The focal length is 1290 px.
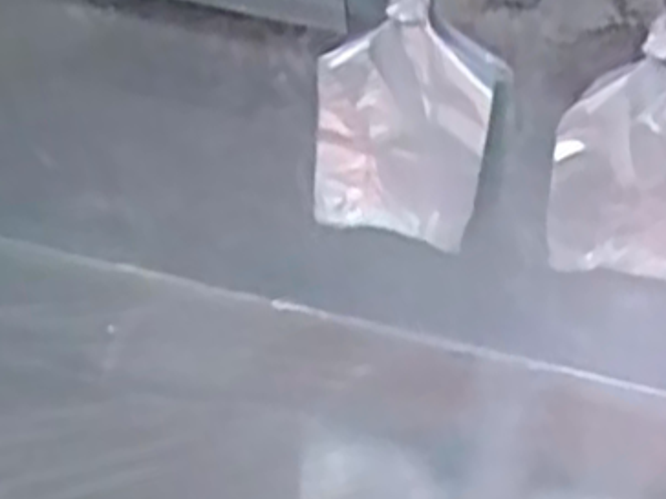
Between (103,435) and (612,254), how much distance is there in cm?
58.1

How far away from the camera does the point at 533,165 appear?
4.809ft

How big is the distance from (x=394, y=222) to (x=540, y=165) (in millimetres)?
182

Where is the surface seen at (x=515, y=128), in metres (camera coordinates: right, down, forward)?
(0.204, -0.135, 1.435)

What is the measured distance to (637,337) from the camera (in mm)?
1447

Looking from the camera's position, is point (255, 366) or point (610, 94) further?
point (255, 366)

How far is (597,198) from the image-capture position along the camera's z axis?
1.39 meters

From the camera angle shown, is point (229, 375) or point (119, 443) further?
point (229, 375)

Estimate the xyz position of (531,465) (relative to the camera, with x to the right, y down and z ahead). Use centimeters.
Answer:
(22.4, 24.4, 143.2)

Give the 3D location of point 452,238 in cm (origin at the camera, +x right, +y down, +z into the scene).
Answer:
(13.9, -1.3, 148.3)

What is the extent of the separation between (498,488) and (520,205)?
1.076 feet

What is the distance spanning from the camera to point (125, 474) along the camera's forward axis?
1.27m

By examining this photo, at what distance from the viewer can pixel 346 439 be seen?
55.30 inches

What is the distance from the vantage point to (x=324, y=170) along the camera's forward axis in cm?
153.2

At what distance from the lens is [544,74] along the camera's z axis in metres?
1.40

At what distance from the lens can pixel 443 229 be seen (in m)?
1.48

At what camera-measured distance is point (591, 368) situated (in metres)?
1.47

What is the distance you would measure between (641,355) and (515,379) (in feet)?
0.49

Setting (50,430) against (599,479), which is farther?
(599,479)

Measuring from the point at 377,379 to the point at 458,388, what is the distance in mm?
96

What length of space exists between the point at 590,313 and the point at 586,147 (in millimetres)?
195
